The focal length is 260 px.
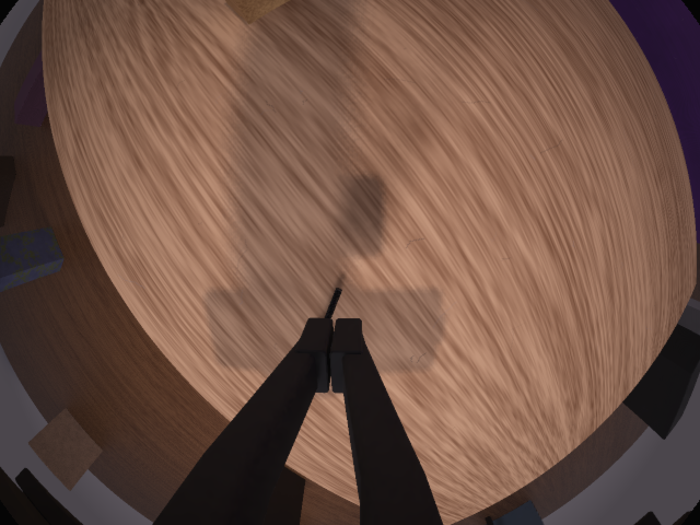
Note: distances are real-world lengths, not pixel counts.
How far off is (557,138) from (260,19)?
0.680 feet

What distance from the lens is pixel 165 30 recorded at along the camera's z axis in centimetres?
10.4

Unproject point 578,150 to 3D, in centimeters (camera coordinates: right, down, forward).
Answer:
(16.2, -7.9, 12.5)

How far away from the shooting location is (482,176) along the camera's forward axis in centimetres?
13.1

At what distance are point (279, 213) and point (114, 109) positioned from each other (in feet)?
0.54

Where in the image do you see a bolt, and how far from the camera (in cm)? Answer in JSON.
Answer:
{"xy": [333, 303], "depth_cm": 13.9}

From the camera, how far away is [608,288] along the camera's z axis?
14.6cm

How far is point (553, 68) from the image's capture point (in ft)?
0.37

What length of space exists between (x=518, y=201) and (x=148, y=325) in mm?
263

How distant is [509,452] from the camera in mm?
181

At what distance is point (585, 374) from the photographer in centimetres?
16.4

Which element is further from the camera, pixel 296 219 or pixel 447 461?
pixel 447 461

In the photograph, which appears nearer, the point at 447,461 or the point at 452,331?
the point at 452,331

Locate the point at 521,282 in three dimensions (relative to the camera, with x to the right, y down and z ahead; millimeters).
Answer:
(110, 13, 144)

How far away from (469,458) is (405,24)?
0.34 metres

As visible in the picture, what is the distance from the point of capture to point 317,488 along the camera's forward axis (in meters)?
1.07

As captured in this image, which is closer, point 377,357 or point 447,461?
point 377,357

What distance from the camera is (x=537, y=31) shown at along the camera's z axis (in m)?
0.10
